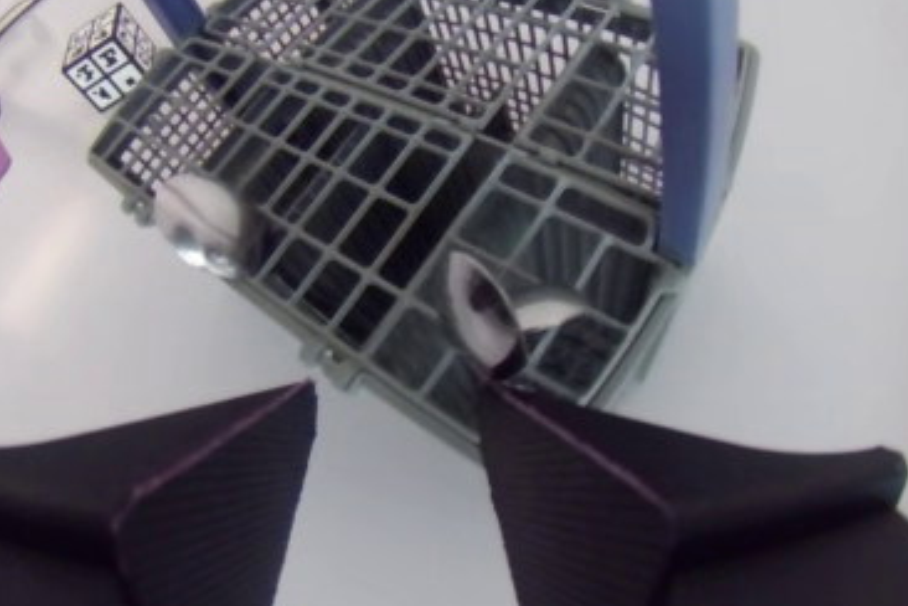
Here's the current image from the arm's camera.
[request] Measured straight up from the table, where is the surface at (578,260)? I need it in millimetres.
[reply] Approx. 115 millimeters
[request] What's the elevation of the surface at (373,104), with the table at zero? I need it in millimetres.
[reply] Approx. 119 millimeters
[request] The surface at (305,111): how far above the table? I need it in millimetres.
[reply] Approx. 120 millimeters
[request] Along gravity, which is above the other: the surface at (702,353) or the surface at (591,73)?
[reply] The surface at (591,73)
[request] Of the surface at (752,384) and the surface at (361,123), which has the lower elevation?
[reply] The surface at (752,384)
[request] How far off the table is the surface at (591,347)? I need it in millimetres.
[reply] Approx. 120 millimeters
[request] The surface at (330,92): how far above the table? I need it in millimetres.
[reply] Approx. 119 millimeters
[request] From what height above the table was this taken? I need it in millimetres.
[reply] Approx. 242 millimeters
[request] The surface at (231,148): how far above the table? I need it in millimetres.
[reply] Approx. 117 millimeters
